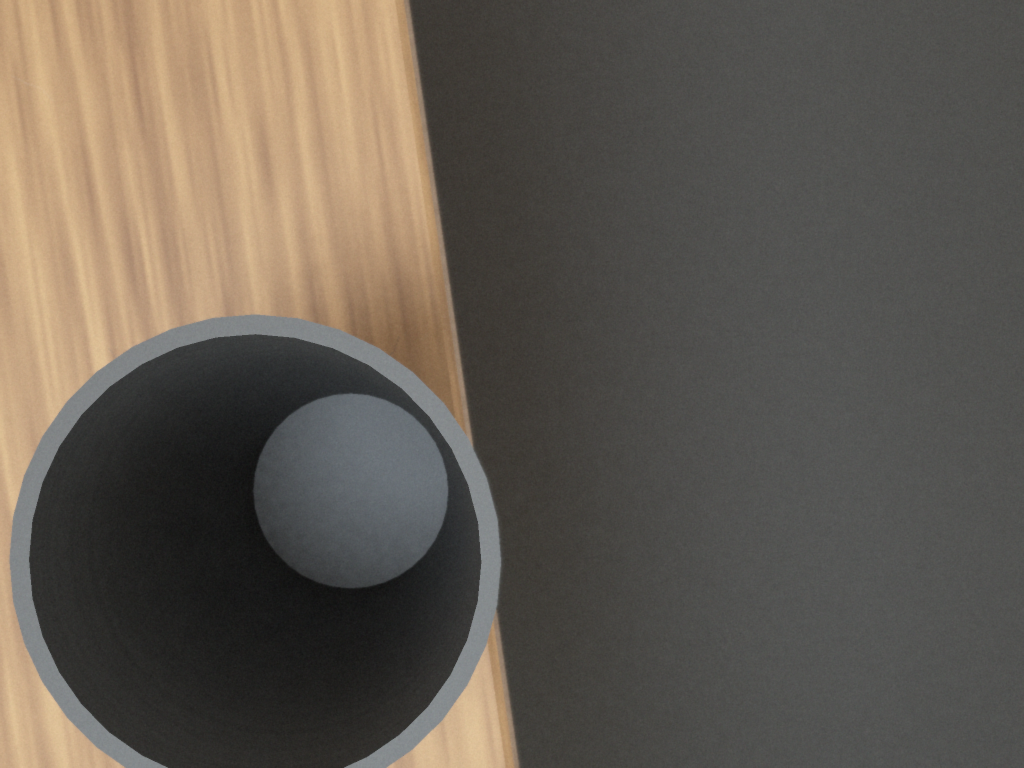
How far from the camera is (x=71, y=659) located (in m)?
0.19

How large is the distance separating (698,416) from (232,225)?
0.74m

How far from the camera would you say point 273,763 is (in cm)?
19.4

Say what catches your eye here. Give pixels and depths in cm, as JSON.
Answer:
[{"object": "cup", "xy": [255, 552], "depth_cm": 28.0}]

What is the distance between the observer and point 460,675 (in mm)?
185

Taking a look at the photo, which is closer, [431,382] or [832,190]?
[431,382]

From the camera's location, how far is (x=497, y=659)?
0.30 m

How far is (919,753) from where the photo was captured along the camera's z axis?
39.49 inches

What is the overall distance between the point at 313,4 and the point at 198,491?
4.77 inches

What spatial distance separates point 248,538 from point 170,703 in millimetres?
79

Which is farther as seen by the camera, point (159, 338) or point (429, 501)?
point (429, 501)

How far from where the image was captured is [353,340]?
0.607ft

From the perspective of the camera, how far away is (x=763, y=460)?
100.1 cm

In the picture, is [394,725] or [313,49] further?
[313,49]

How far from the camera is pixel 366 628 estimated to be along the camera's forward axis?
0.26 m

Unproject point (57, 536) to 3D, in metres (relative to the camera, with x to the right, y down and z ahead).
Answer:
(-0.072, 0.024, 0.194)

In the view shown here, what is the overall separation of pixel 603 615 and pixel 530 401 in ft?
0.61

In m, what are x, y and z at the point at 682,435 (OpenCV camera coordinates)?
(0.140, 0.042, 1.001)
